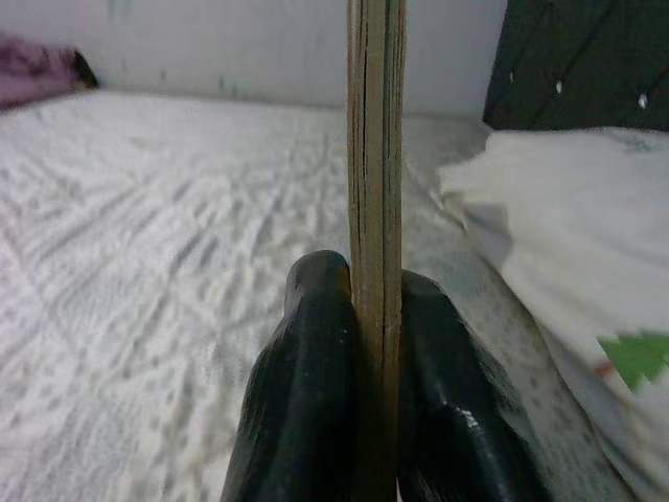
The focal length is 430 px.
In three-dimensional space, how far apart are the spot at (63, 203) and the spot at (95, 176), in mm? approx 112 mm
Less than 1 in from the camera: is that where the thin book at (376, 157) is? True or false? False
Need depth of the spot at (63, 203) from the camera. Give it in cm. 56.8 cm from the camera.
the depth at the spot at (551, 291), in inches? Approximately 13.1 in.
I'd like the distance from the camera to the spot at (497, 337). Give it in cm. Roughly 40.0 cm from the viewpoint.
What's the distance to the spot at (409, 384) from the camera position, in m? The camera is 0.063 m from the spot at (409, 384).
